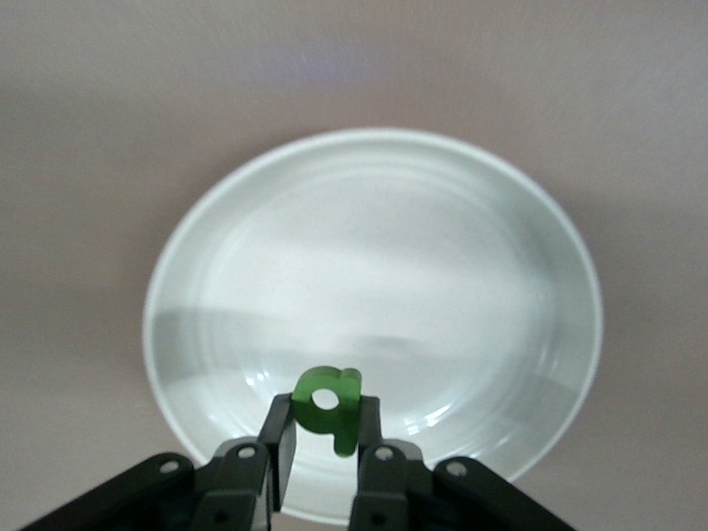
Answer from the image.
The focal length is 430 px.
Say the depth of the beige plate @ x=376, y=254.

0.191 meters

What is the distance between the camera and the spot at x=597, y=184?

0.187 meters

does the spot at x=201, y=385 sit closer to the lens than the spot at x=356, y=428 does

No

Which is more close to camera, the spot at x=232, y=412 or the spot at x=528, y=175?

The spot at x=528, y=175

distance from camera to the spot at x=295, y=465?

0.228 meters

Let me know the depth of the spot at x=495, y=238.

0.186 meters

